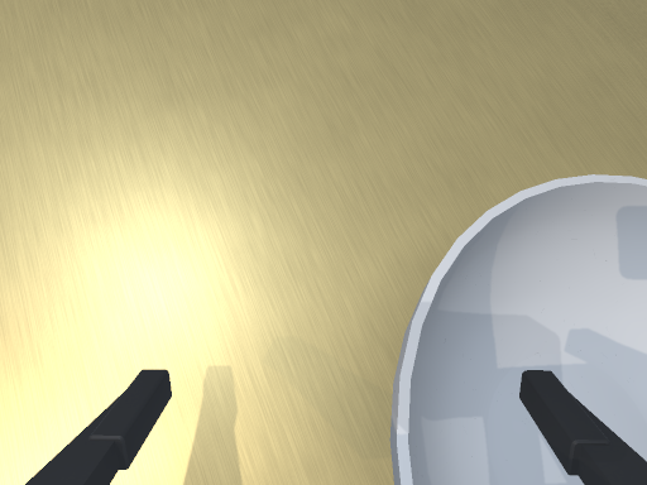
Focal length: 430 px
Between the bowl at pixel (521, 316) and the spot at (370, 66), the more distant from the lens is the spot at (370, 66).
The spot at (13, 251) appears at a camera distance of 17.0 cm.
In this image, the depth of the spot at (152, 460) is roughly 14.9 cm.
